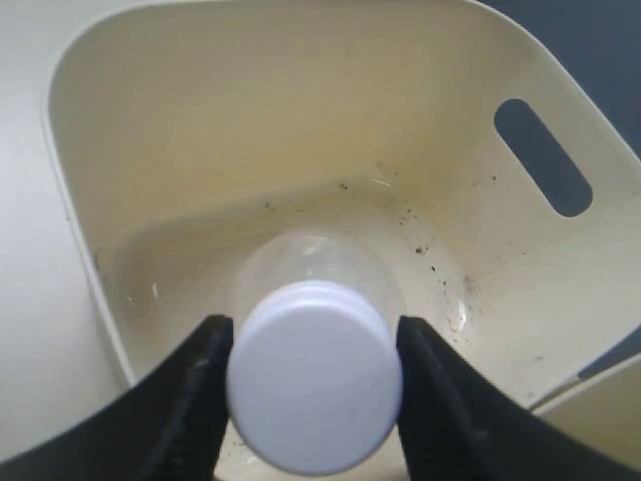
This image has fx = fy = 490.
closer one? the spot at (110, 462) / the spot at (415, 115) The spot at (110, 462).
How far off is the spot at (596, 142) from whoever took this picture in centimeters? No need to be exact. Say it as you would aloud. Twenty-six centimetres.
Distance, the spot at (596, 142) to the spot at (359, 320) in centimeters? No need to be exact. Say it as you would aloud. Twenty-three centimetres.
